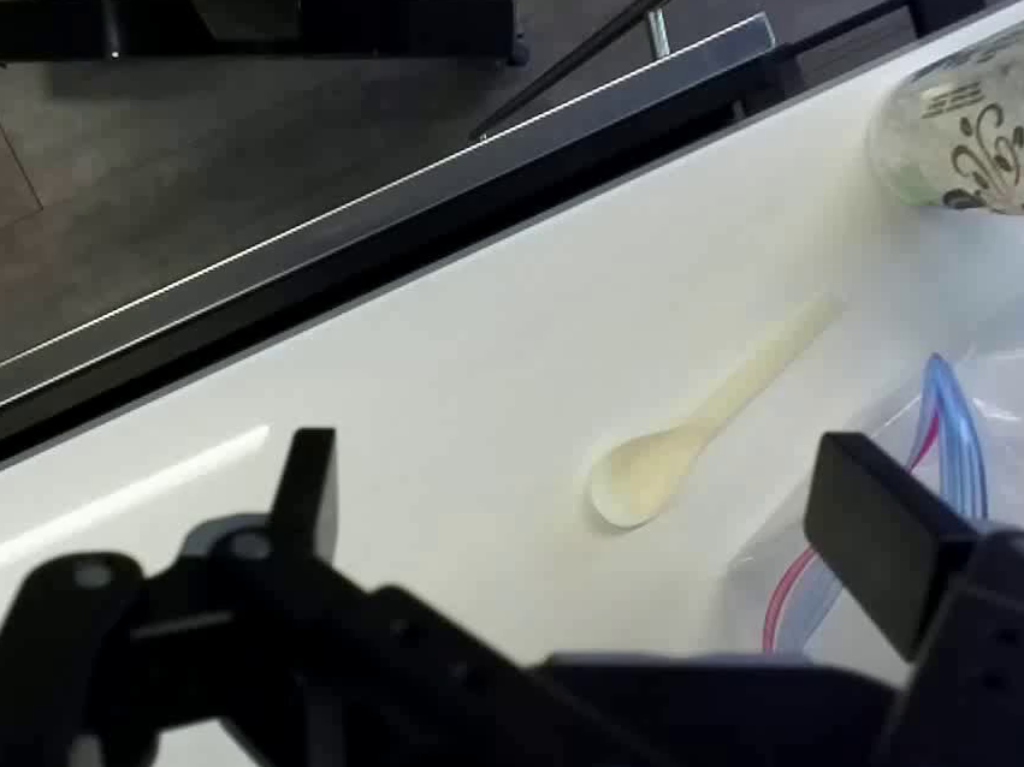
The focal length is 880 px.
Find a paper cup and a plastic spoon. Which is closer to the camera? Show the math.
Paper cup: at (1022, 130), depth ≈ 28.8 cm
Plastic spoon: at (637, 473), depth ≈ 38.9 cm
Compare the depths: 28.8 < 38.9
Answer: paper cup
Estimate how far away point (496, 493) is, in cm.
39.3
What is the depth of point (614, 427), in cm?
39.3
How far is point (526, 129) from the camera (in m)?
0.42
